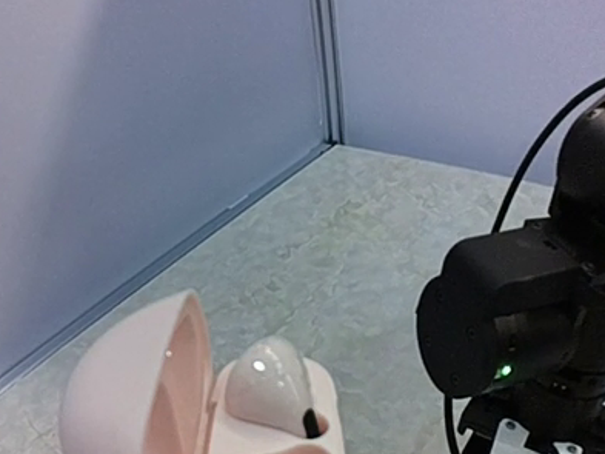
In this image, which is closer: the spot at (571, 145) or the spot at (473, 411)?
the spot at (571, 145)
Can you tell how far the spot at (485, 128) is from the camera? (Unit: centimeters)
around 82.0 cm
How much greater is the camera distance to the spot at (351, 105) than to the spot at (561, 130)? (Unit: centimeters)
around 20.7 cm
